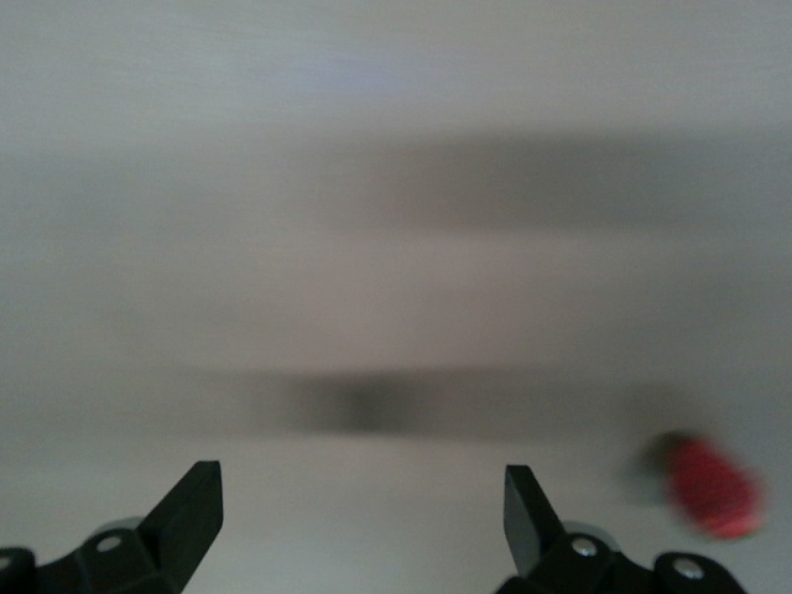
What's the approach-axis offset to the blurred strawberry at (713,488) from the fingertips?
12 mm in the pointing direction.

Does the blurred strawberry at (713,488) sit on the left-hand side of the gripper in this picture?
no

